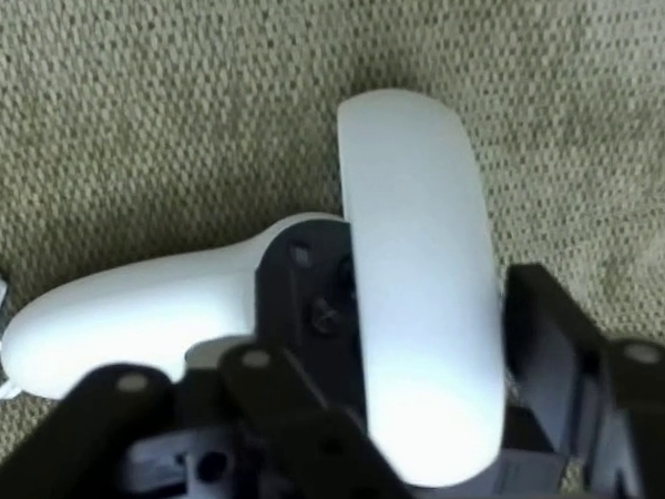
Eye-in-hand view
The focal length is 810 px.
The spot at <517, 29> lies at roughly 22.1 cm from the camera.
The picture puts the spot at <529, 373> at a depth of 16.2 cm.
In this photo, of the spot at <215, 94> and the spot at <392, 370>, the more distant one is the spot at <215, 94>.
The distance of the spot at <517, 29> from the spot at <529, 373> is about 10.3 cm.
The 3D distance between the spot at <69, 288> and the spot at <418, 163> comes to 9.9 cm.
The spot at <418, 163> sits 17.6 cm from the camera.
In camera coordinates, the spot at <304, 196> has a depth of 22.6 cm.
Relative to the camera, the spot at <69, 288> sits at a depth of 21.1 cm.
